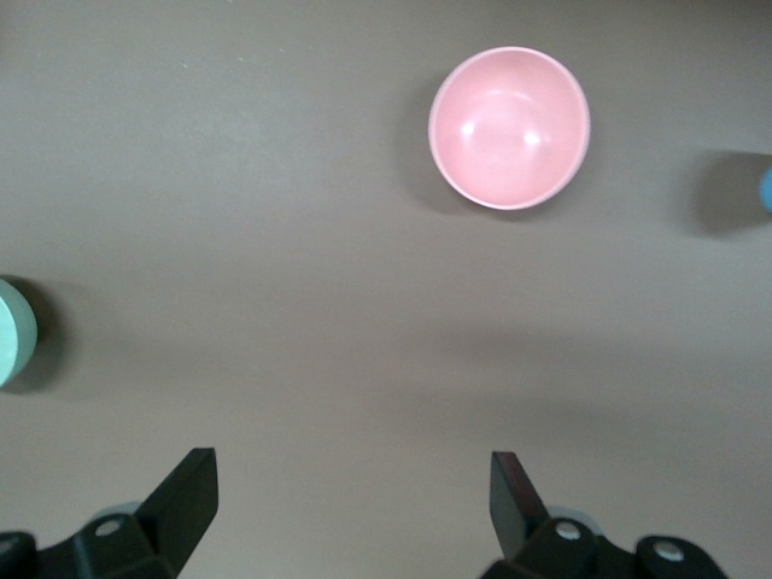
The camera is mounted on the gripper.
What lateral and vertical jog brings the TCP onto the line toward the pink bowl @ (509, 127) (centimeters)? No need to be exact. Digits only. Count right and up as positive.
[13, 18]
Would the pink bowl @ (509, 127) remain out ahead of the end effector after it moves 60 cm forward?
nope
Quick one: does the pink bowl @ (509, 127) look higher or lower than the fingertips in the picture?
higher
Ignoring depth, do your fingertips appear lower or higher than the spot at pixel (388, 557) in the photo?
higher
